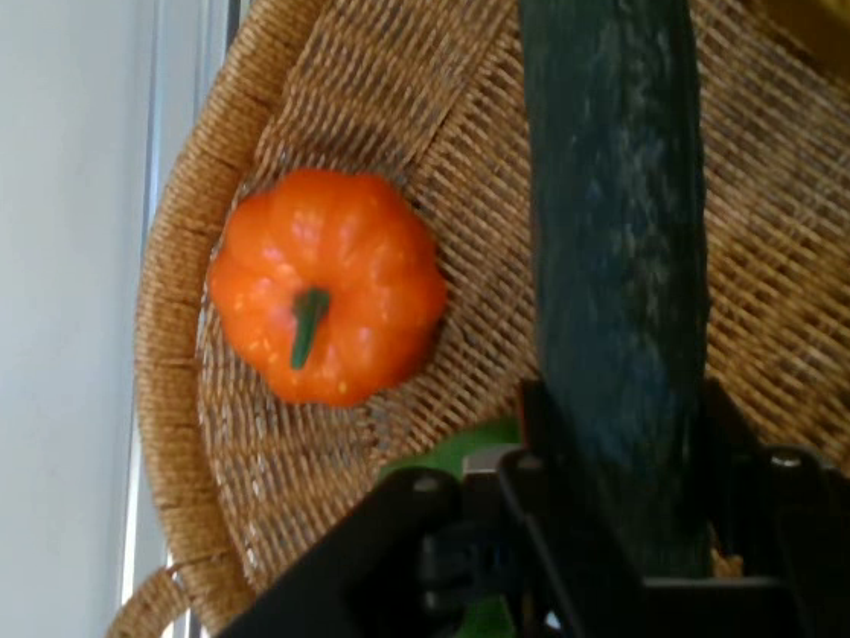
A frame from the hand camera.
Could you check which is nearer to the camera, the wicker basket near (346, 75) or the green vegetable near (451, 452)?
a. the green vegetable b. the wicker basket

a. the green vegetable

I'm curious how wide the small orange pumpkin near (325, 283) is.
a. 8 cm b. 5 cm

a. 8 cm

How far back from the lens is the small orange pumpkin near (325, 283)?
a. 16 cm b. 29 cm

b. 29 cm

